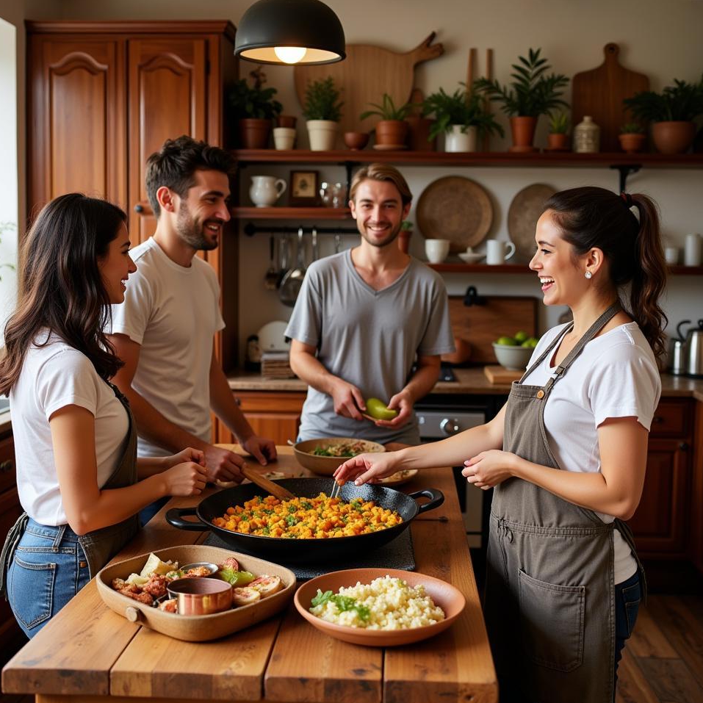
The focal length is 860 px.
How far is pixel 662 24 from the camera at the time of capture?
4506 millimetres

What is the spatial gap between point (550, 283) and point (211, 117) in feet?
9.16

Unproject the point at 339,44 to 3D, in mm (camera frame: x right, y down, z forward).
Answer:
(-29, -769, 2139)

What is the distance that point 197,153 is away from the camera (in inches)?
102

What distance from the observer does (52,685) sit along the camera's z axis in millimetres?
1270

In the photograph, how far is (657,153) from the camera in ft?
14.2

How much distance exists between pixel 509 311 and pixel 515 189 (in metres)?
0.66

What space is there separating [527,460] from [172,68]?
3145 millimetres

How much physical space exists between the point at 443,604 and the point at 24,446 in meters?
0.88

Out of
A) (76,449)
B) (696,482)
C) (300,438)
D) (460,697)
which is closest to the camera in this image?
(460,697)

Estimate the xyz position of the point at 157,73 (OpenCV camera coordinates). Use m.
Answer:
(-0.95, -1.35, 4.16)

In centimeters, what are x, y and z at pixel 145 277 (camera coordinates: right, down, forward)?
(-58, -21, 243)

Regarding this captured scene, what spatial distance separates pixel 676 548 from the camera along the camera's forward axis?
160 inches

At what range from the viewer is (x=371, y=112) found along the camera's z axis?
4.48 meters

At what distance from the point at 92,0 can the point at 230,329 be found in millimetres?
1918

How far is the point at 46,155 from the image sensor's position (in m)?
4.20

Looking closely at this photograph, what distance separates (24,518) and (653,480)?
3.08 m

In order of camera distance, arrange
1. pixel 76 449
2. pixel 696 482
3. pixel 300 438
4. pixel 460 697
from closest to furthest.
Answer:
pixel 460 697 → pixel 76 449 → pixel 300 438 → pixel 696 482

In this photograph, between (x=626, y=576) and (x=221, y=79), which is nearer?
(x=626, y=576)

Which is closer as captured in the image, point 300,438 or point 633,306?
point 633,306

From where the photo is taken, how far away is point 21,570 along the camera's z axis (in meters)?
1.73

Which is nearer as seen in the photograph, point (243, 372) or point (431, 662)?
point (431, 662)

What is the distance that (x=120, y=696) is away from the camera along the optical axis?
4.28 feet
